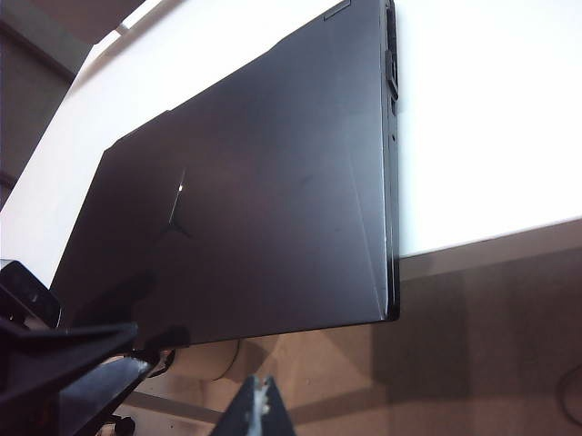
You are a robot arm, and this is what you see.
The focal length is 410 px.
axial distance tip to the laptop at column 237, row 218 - 16.8 cm.
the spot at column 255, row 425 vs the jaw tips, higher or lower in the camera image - Lower.
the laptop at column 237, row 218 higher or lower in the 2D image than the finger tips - Higher.
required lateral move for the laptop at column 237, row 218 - Left.
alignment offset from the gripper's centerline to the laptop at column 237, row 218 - 3.3 cm left; 6.1 cm down.
